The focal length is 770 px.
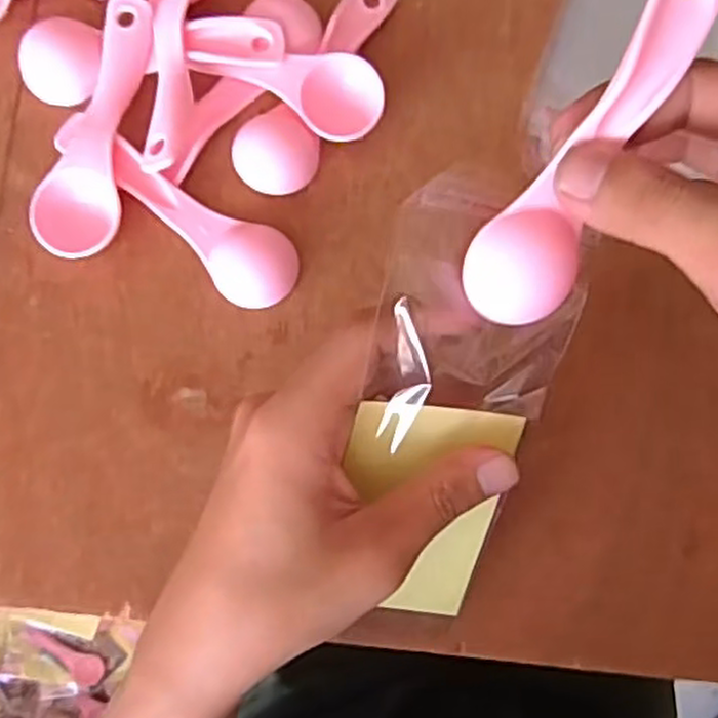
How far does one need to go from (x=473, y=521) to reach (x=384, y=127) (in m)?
0.183

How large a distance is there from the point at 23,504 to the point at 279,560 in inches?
5.67

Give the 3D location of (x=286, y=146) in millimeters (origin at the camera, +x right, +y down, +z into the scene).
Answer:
(-29, -89, 348)

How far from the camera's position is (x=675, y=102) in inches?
8.59

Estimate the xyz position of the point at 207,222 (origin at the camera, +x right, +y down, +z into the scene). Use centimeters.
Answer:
(-6.2, -5.6, 34.7)

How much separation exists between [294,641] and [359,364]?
87 millimetres

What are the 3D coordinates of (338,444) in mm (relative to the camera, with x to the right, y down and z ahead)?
(-5, 28, 240)

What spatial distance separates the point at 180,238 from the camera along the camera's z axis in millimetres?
345

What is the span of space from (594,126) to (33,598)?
269mm

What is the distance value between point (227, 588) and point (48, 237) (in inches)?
6.94

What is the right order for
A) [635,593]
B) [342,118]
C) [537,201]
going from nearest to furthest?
[537,201] → [635,593] → [342,118]

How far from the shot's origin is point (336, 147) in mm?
358

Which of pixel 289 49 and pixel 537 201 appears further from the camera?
pixel 289 49

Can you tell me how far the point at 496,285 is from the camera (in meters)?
0.236

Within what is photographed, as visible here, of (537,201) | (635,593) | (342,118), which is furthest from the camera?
(342,118)

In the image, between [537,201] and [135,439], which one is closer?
[537,201]

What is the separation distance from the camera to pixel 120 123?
344 millimetres

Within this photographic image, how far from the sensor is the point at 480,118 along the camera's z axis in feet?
1.177

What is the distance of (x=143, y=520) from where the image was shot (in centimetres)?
32.1

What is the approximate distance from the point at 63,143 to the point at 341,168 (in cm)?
11.4

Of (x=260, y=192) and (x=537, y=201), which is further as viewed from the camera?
(x=260, y=192)

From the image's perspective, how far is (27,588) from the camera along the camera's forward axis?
31.3 cm

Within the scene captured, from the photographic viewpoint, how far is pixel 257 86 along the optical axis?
1.178 feet
